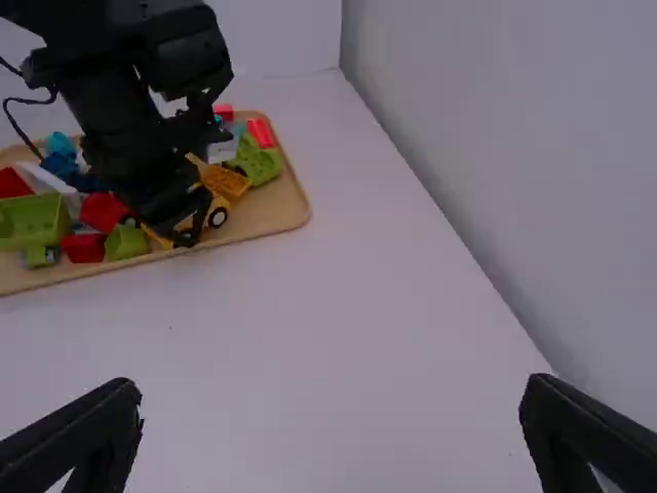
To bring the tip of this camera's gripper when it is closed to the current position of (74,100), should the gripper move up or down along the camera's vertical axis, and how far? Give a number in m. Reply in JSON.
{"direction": "up", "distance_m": 0.146}

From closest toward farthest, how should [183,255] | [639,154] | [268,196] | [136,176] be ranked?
1. [639,154]
2. [136,176]
3. [183,255]
4. [268,196]

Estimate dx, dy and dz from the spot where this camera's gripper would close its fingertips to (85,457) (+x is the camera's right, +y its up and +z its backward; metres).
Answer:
(-0.047, -0.005, 0.019)

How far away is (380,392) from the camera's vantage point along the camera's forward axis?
0.370 meters

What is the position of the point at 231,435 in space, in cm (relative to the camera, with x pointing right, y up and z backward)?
(-8.3, -15.6, -33.9)

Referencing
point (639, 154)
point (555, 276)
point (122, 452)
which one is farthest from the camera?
point (555, 276)

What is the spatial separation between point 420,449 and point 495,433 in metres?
0.071

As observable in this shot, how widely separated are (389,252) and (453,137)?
0.176m

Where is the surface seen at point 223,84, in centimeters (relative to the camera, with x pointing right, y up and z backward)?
(-9.2, 14.3, -34.5)

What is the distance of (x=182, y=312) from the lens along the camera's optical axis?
0.414 metres

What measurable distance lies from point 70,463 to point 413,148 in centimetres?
61.1

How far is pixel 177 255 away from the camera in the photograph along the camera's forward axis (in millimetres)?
462

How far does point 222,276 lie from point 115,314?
11.3 centimetres

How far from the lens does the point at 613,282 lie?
34.2cm

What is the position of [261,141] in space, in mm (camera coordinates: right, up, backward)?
(-101, 161, -590)

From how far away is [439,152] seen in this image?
0.557m

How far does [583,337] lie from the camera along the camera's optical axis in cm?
38.3

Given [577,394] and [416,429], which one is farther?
[416,429]

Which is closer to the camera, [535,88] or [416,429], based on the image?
[416,429]

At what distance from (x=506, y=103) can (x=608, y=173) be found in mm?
137

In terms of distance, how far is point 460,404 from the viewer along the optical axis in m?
0.368

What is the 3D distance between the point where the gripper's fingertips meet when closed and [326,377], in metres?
0.294

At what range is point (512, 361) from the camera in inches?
15.78

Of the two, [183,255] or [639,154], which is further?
[183,255]

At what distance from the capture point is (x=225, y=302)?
0.425m

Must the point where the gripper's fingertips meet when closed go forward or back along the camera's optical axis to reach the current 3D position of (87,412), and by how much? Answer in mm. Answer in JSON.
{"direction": "back", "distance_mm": 19}

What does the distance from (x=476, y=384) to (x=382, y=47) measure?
0.533 meters
